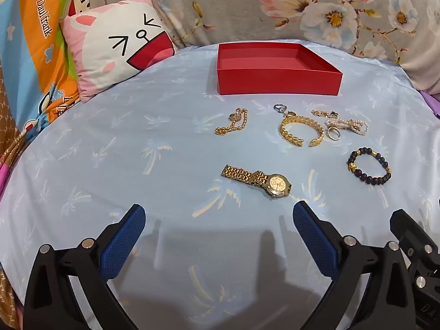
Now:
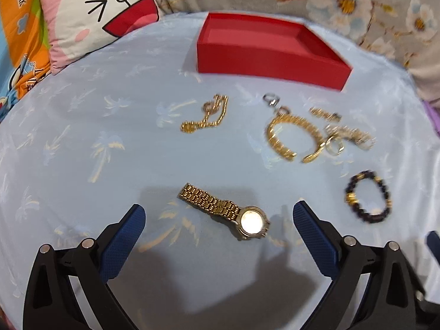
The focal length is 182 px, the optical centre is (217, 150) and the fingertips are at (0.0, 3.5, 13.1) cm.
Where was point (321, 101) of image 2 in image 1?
[321, 104]
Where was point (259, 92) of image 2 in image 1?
[270, 104]
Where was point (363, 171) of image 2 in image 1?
[360, 148]
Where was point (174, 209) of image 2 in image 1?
[219, 183]
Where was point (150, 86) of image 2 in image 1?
[183, 106]
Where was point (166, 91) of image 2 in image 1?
[197, 109]
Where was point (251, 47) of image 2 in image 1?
[260, 70]
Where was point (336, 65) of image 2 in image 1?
[328, 72]
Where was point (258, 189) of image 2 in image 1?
[279, 165]
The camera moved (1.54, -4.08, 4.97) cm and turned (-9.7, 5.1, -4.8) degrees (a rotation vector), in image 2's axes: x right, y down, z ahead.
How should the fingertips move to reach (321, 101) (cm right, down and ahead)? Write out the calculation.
Same point in image 1: (321, 104)
Lens distortion: too large to triangulate
Depth by eye ≈ 21.9 cm
Right of the camera ≈ 14.6 cm
Down from the camera ≈ -6.9 cm
Offset = (right, down, depth) - fingertips = (14.6, -6.9, 21.9) - (0.0, 3.5, 13.1) = (14.6, -10.4, 8.8) cm
Would the fingertips close on that exact spot? no
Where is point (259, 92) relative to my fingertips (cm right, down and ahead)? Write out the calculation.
Same point in image 1: (270, 104)
Lens distortion: small
With the camera's turn undone = (270, 104) rotated by (9.7, -5.1, 4.8) degrees = (260, 75)
Shift in y = 75 - 92 = -17 px
Pixels from centre = 75 - 150 = -75 px
Depth = (focal length × move down - pixels from centre × move ahead) / shift = (182 × (-4.08) - (-75) × 4.97) / (-17) = (-742.56 - (-372.75)) / (-17) = -369.81 / (-17) = 21.8 cm
Right of the camera ≈ 5.3 cm
Down from the camera ≈ -7.4 cm
Offset = (right, down, depth) - fingertips = (5.3, -7.4, 21.8) - (0.0, 3.5, 13.1) = (5.3, -10.9, 8.7) cm
Would the fingertips close on that exact spot? no
